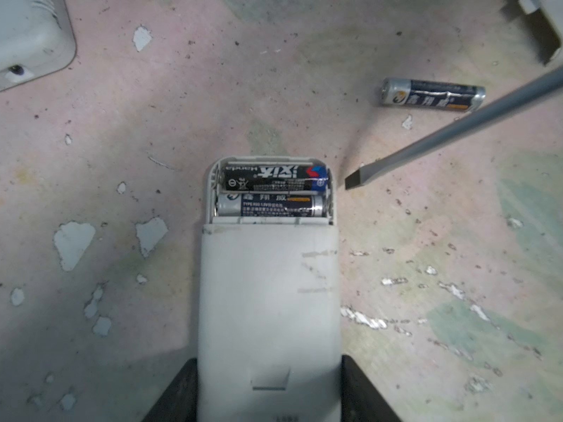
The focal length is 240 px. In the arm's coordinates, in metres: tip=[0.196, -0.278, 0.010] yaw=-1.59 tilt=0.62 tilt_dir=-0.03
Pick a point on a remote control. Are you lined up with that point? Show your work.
Remote control: at (267, 292)
Going straight down, the gripper lands at: (265, 367)
Gap right in the image ≈ 0.000 m
Gap up in the image ≈ 0.028 m
Image right, in the arm's axes = (cos(yaw), sin(yaw)) = (cos(-1.59), sin(-1.59)) = (-0.019, -1.000)
Image up, in the arm's axes = (-sin(yaw), cos(yaw)) = (1.000, -0.019)
Move = gap right × image right + gap up × image up = 0.000 × (-0.019, -1.000) + 0.028 × (1.000, -0.019) = (0.028, -0.001) m
Target = tip + move = (0.196, -0.278) + (0.028, -0.001) = (0.224, -0.279) m
Distance to move = √(0.028² + (-0.001)²) = 0.028 m
Lined up (within 0.02 m)? 0.028 ≥ 0.02, so no
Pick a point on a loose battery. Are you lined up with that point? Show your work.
Loose battery: at (432, 95)
Going straight down, the gripper lands at: (265, 367)
Gap right in the image ≈ 0.074 m
Gap up in the image ≈ 0.107 m
Image right, in the arm's axes = (cos(yaw), sin(yaw)) = (cos(-1.59), sin(-1.59)) = (-0.019, -1.000)
Image up, in the arm's axes = (-sin(yaw), cos(yaw)) = (1.000, -0.019)
Move = gap right × image right + gap up × image up = 0.074 × (-0.019, -1.000) + 0.107 × (1.000, -0.019) = (0.106, -0.076) m
Target = tip + move = (0.196, -0.278) + (0.106, -0.076) = (0.302, -0.354) m
Distance to move = √(0.106² + (-0.076)²) = 0.130 m
Lined up (within 0.02 m)? 0.130 ≥ 0.02, so no
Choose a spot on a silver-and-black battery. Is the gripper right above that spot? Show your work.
Silver-and-black battery: at (269, 205)
Going straight down, the gripper lands at: (265, 367)
Gap right in the image ≈ 0.001 m
Gap up in the image ≈ 0.059 m
Image right, in the arm's axes = (cos(yaw), sin(yaw)) = (cos(-1.59), sin(-1.59)) = (-0.019, -1.000)
Image up, in the arm's axes = (-sin(yaw), cos(yaw)) = (1.000, -0.019)
Move = gap right × image right + gap up × image up = 0.001 × (-0.019, -1.000) + 0.059 × (1.000, -0.019) = (0.059, -0.002) m
Target = tip + move = (0.196, -0.278) + (0.059, -0.002) = (0.255, -0.280) m
Distance to move = √(0.059² + (-0.002)²) = 0.059 m
Lined up (within 0.02 m)? 0.059 ≥ 0.02, so no
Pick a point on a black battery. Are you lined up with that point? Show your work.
Black battery: at (274, 177)
Going straight down, the gripper lands at: (265, 367)
Gap right in the image ≈ 0.004 m
Gap up in the image ≈ 0.070 m
Image right, in the arm's axes = (cos(yaw), sin(yaw)) = (cos(-1.59), sin(-1.59)) = (-0.019, -1.000)
Image up, in the arm's axes = (-sin(yaw), cos(yaw)) = (1.000, -0.019)
Move = gap right × image right + gap up × image up = 0.004 × (-0.019, -1.000) + 0.070 × (1.000, -0.019) = (0.070, -0.005) m
Target = tip + move = (0.196, -0.278) + (0.070, -0.005) = (0.266, -0.283) m
Distance to move = √(0.070² + (-0.005)²) = 0.070 m
Lined up (within 0.02 m)? 0.070 ≥ 0.02, so no
